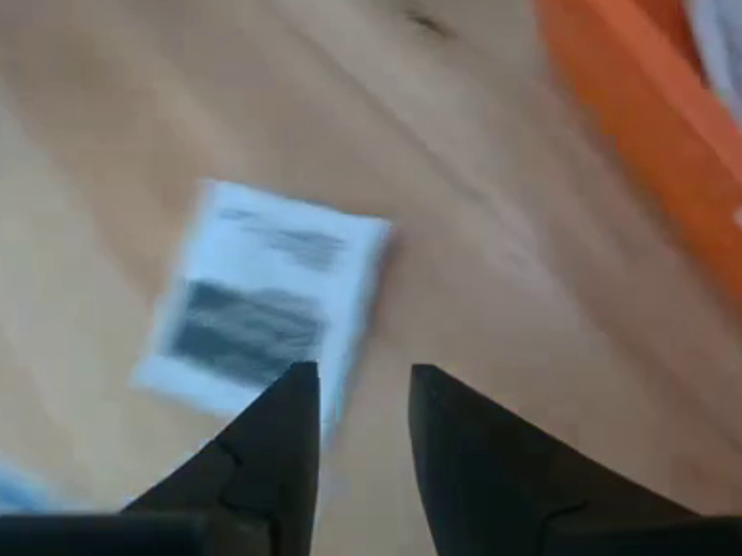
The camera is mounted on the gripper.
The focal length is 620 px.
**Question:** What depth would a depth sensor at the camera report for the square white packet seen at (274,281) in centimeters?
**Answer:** 15.9 cm

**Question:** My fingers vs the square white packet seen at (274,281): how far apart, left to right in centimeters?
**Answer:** Left: 1.9 cm

